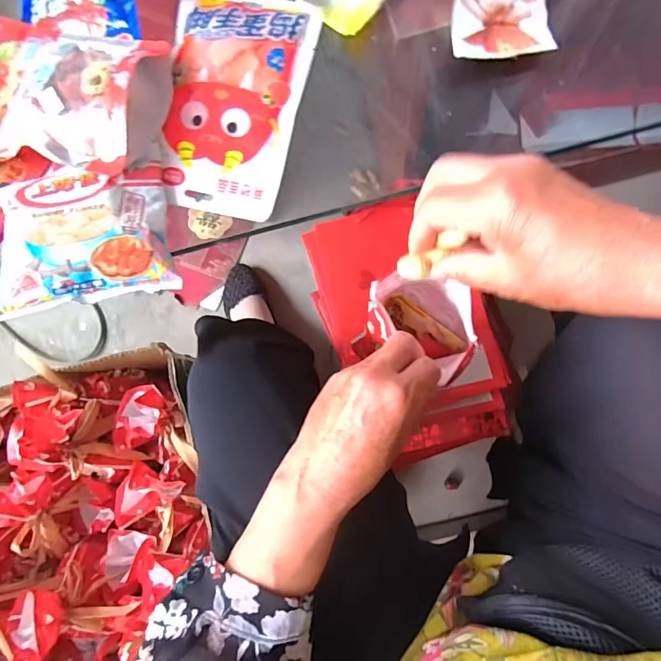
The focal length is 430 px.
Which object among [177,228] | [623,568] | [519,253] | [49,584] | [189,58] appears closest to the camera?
[519,253]

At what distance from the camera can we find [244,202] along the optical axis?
342mm

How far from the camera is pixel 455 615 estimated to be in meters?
0.330

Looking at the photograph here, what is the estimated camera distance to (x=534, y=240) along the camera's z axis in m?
0.205

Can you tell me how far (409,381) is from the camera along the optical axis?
285mm

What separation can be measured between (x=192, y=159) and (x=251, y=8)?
5.30 inches

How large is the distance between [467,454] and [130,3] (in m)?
0.715

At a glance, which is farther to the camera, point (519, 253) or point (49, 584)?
point (49, 584)

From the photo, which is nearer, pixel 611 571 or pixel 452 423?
pixel 611 571

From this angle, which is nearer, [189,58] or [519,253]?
[519,253]

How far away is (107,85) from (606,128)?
64.3 cm

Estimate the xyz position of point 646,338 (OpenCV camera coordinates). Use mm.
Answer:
(239, 7, 313)

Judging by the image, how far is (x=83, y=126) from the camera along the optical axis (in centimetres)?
33.1

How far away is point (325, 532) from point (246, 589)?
0.059 m

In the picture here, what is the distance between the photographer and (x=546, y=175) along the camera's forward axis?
0.679 ft

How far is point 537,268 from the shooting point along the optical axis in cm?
20.9

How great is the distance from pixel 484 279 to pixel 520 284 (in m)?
0.023

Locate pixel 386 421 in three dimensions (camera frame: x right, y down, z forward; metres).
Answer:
(0.037, 0.060, 0.273)

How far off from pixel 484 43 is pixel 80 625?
0.657 meters

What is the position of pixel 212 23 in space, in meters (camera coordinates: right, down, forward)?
(-0.093, -0.243, 0.365)

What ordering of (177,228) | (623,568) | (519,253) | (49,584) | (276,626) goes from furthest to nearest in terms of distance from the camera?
(177,228), (49,584), (623,568), (276,626), (519,253)

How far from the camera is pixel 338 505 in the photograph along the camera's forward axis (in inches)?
10.55

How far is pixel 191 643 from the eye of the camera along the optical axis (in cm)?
24.9
